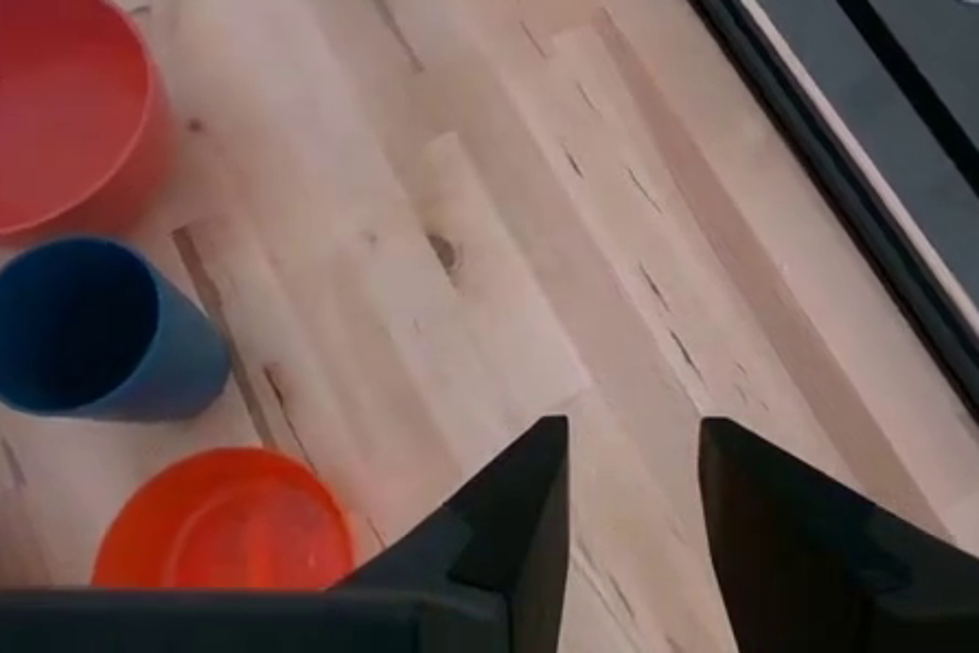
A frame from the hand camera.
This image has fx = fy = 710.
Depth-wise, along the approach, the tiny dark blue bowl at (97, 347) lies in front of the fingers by 22.7 centimeters.
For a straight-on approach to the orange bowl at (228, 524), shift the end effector 18.8 centimeters to the left and 17.4 centimeters down.
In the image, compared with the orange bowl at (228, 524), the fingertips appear higher.
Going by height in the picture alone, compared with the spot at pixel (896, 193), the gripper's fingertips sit lower.
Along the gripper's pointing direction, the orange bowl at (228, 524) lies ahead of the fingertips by 21.3 centimeters.
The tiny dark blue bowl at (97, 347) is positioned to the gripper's left.
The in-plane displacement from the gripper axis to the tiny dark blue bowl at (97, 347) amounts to 24.3 centimeters to the left and 7.9 centimeters down.
